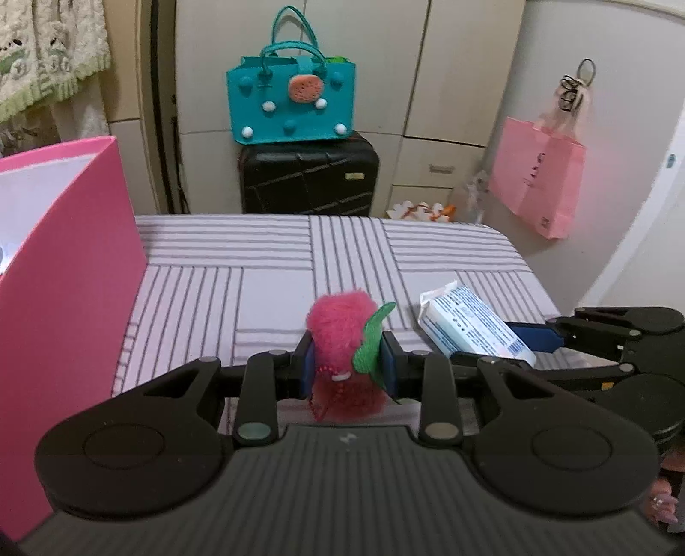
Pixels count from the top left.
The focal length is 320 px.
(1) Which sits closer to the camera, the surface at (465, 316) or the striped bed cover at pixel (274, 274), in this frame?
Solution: The surface at (465, 316)
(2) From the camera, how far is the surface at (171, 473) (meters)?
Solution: 0.041 metres
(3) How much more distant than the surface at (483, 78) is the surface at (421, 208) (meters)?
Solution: 0.300 metres
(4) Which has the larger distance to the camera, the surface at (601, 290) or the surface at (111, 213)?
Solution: The surface at (601, 290)
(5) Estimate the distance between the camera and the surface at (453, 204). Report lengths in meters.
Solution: 1.139 metres
